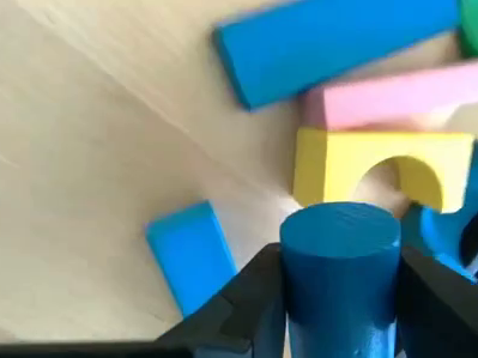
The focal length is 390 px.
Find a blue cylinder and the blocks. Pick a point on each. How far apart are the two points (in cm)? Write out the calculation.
Blue cylinder: at (340, 293), depth ≈ 8.4 cm
Blocks: at (382, 155), depth ≈ 14.0 cm
Difference across the image ≈ 4.2 cm
Depth difference = 14.0 − 8.4 = 5.6 cm
Distance = √(difference across the image² + depth difference²) = √(4.2² + 5.6²) = 7.0 cm
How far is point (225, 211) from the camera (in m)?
0.156
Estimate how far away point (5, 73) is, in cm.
12.1
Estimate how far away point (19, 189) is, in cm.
13.0
